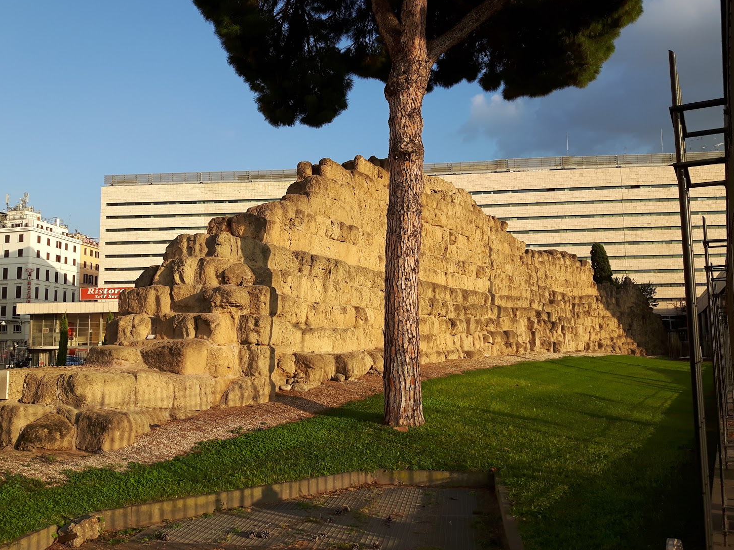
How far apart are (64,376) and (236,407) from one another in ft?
8.13

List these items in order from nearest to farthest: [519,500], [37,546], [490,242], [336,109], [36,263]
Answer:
[37,546], [519,500], [336,109], [490,242], [36,263]

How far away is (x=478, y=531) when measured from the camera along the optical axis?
527cm

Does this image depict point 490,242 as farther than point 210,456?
Yes

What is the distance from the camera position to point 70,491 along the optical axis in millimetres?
5716

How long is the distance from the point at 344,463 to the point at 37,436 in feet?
10.8

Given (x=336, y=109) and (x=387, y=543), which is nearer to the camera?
(x=387, y=543)

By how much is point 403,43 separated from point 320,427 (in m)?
5.63

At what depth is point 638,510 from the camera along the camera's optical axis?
510cm

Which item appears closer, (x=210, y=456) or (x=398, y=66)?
(x=210, y=456)

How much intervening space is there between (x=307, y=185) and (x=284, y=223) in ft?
4.18

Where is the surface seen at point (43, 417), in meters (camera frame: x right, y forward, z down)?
(-3.54, 7.22, 1.56)

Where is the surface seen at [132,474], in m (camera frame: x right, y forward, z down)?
(-2.24, 6.30, 1.90)

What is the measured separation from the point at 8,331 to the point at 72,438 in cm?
7357

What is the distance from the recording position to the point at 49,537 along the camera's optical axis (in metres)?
4.81

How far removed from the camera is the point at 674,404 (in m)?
11.6

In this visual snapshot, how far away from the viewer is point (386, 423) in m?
8.72

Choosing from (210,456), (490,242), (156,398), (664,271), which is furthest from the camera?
(664,271)

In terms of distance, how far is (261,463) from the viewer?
675cm

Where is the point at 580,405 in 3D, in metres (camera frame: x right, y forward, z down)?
(3.44, 10.77, 2.10)

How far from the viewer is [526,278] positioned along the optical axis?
25.6 meters

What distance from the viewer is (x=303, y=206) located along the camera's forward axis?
13.2 m

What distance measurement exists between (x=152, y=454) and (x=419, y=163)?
5343 millimetres
